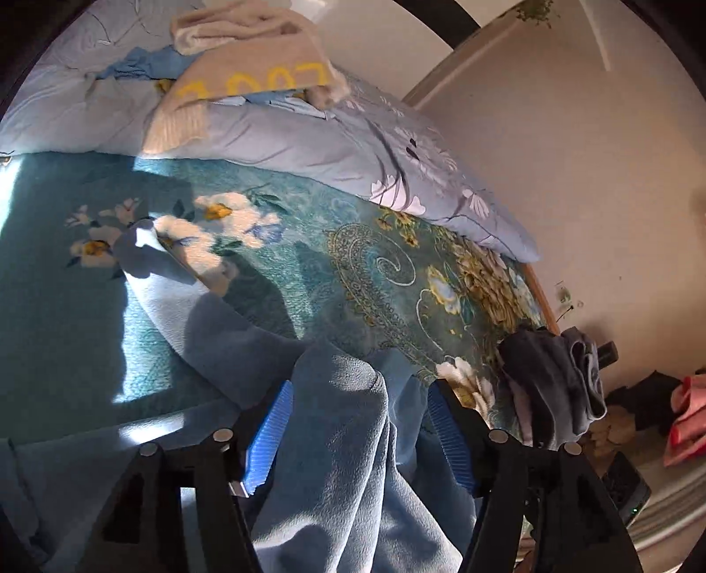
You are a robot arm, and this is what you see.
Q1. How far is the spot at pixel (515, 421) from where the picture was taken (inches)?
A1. 15.5 inches

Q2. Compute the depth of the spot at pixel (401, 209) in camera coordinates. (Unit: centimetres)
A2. 45.6 centimetres

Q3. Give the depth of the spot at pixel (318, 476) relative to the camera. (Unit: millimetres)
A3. 135 millimetres

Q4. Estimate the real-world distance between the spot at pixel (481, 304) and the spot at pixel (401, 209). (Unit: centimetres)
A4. 24.3 centimetres

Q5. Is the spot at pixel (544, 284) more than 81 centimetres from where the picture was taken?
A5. yep

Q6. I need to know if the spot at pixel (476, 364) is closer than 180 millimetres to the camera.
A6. nope

